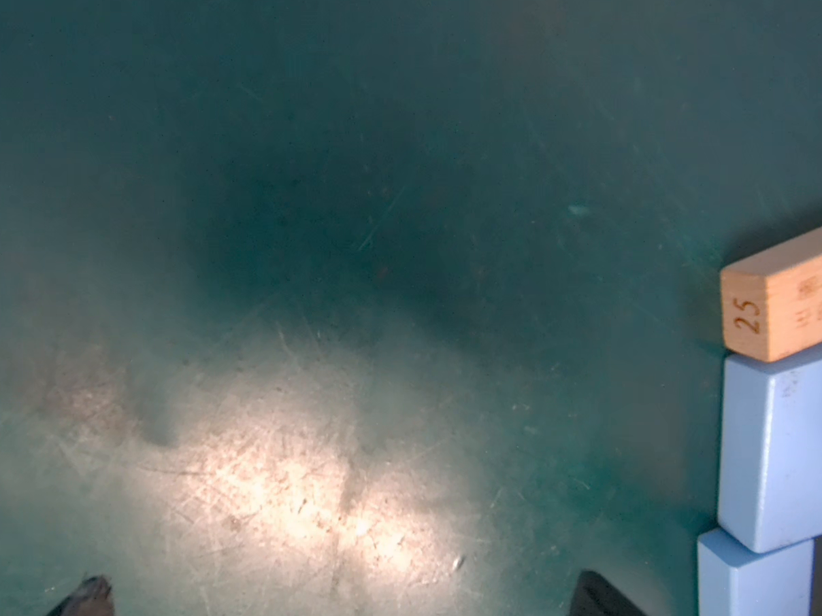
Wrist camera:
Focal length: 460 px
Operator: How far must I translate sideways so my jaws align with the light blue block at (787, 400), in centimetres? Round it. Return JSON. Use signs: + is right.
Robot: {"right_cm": 13}
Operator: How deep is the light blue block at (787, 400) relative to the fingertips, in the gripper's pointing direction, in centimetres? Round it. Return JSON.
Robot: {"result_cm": 4}
